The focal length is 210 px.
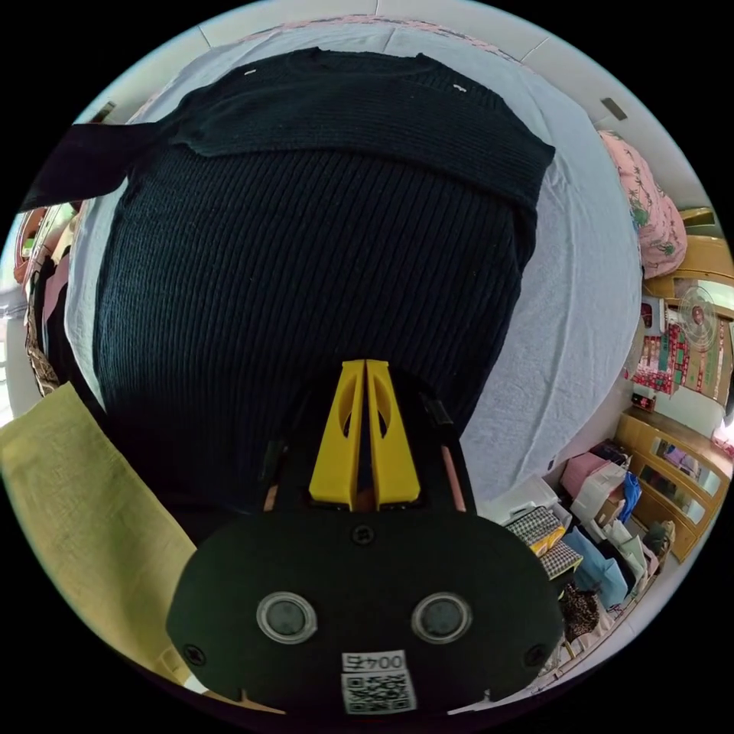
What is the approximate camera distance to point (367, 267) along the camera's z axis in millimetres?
176

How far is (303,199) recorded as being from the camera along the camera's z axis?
15.7 centimetres

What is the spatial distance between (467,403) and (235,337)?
0.243 meters

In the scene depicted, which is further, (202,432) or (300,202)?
(202,432)

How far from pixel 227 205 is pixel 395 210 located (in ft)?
0.575

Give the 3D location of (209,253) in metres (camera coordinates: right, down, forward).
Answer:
(-0.163, -0.121, 0.162)

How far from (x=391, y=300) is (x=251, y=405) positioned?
0.172 m

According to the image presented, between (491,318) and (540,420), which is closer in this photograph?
(491,318)

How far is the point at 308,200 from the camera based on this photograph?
6.20 inches

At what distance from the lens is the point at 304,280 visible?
17.4 cm

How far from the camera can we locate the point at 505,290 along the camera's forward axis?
17.9 cm

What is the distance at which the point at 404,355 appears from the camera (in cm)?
19.3

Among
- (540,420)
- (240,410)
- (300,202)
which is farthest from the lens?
(540,420)

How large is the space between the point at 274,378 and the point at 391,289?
0.139 m

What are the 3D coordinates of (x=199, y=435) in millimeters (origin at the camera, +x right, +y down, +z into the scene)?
(-203, 77, 202)

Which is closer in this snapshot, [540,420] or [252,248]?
[252,248]

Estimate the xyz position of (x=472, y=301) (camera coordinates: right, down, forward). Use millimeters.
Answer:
(100, -67, 183)

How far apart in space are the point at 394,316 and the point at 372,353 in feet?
0.126

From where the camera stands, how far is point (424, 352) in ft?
0.633

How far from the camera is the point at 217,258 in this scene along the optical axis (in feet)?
0.536

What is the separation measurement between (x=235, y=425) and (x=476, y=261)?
30.0 centimetres

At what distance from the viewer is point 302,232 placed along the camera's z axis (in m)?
0.164

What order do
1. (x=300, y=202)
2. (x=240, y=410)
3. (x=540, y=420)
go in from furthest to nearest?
1. (x=540, y=420)
2. (x=240, y=410)
3. (x=300, y=202)
